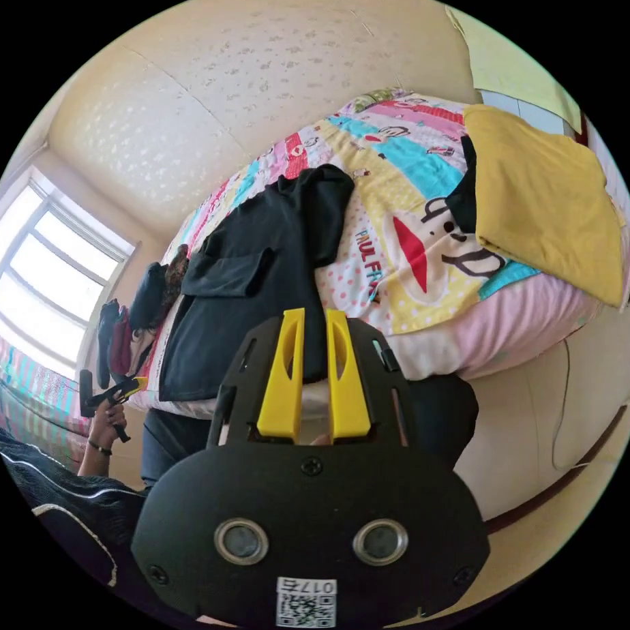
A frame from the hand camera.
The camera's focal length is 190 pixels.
which is deeper the surface at column 143, row 322 or the surface at column 403, row 281 the surface at column 143, row 322
From the surface at column 346, row 156, how far is the surface at column 143, row 322? A rough figure will do. 43 inches
Compute the depth of the surface at column 282, row 171 in camera coordinates. A rough figure will do. 32 inches
